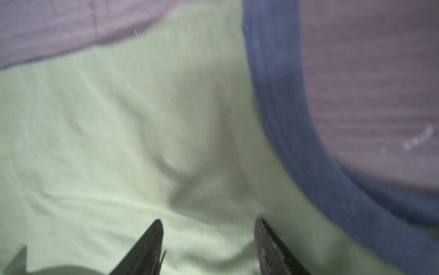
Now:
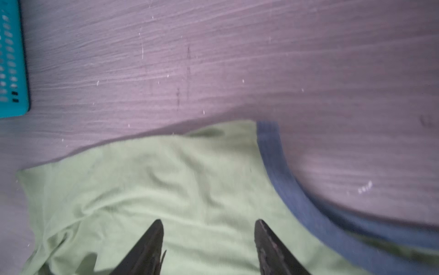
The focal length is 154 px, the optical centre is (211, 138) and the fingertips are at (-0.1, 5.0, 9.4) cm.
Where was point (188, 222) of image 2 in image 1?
[140, 205]
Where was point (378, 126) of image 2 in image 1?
out of view
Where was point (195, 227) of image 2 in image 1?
[150, 212]
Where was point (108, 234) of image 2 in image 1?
[32, 225]
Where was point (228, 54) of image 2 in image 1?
out of view
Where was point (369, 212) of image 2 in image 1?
[421, 183]
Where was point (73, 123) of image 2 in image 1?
out of view
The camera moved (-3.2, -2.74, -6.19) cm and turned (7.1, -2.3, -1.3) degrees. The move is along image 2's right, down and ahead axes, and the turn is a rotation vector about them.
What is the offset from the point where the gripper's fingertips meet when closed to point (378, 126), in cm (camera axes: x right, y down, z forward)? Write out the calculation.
Same point in image 1: out of view, so can't triangulate
Depth by eye ≈ 12.1 cm
Right of the camera = (x − centre x) × depth / focal length = (378 − 211) × 12.1 / 154 = 13.1 cm
Down from the camera = (y − centre y) × depth / focal length = (126 − 138) × 12.1 / 154 = -0.9 cm
Offset = (right, down, depth) − fingertips = (13.1, -0.9, 12.1) − (-0.1, 5.0, 9.4) = (13.2, -5.9, 2.7) cm
Between the fingers? no
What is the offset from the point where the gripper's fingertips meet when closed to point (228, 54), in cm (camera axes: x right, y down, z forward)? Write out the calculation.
Same point in image 1: out of view, so can't triangulate
Depth by eye ≈ 15.5 cm
Right of the camera ≈ 1.8 cm
Down from the camera ≈ -7.9 cm
Offset = (right, down, depth) − fingertips = (1.8, -7.9, 15.5) − (-0.1, 5.0, 9.4) = (1.9, -12.9, 6.1) cm
Between the fingers? no
